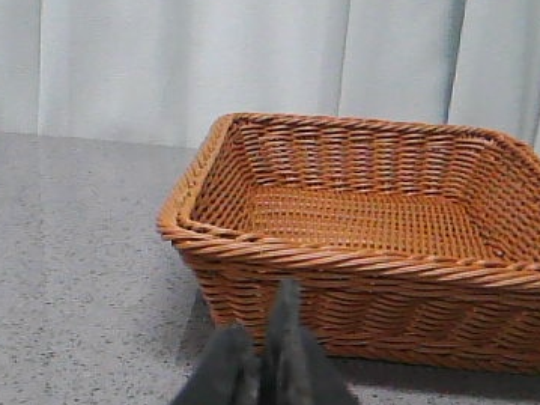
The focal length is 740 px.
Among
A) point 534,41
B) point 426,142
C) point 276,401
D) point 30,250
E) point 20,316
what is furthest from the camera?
point 534,41

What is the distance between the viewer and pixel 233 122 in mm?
609

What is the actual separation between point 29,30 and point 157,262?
39.9 cm

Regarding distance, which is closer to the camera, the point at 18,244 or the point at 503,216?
the point at 18,244

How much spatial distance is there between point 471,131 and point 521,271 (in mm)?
324

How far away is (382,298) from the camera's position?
12.76 inches

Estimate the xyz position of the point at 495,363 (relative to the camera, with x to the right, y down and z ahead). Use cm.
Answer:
(10.8, 7.7, 35.3)

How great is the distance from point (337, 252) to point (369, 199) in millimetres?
301

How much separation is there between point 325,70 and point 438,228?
0.904 feet

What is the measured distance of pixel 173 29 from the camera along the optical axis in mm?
761

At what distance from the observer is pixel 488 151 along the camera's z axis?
60.2 cm

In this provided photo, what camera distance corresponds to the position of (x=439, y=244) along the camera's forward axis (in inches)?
19.95

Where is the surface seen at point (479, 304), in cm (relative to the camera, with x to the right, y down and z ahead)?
(9.1, 4.5, 32.2)

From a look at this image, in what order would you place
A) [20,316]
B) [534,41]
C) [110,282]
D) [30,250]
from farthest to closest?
[534,41], [30,250], [110,282], [20,316]

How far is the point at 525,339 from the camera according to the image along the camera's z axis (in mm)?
337

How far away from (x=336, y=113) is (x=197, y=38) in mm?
163

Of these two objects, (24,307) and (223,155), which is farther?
(223,155)

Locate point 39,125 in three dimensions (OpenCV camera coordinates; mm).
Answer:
(-245, -82, 789)

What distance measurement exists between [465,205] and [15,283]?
0.348 meters

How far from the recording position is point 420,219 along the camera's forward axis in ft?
1.848

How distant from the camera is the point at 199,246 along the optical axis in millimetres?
313

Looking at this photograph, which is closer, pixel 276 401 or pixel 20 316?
pixel 276 401

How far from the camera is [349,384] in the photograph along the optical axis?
0.338 metres
